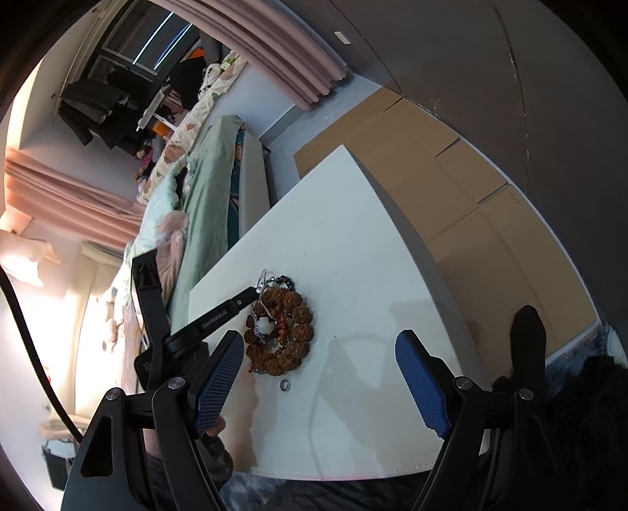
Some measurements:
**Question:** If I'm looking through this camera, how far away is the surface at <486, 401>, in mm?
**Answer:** 61 millimeters.

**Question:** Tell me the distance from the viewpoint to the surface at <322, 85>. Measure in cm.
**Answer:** Roughly 121.0 centimeters.

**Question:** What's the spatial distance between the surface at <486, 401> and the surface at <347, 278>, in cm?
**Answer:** About 17.2 centimeters.

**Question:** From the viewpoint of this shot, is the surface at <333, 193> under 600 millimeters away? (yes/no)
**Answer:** Yes

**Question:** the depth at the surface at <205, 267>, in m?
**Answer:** Somewhere near 0.585 meters.

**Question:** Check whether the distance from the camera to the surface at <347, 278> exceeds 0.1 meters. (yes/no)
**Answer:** Yes

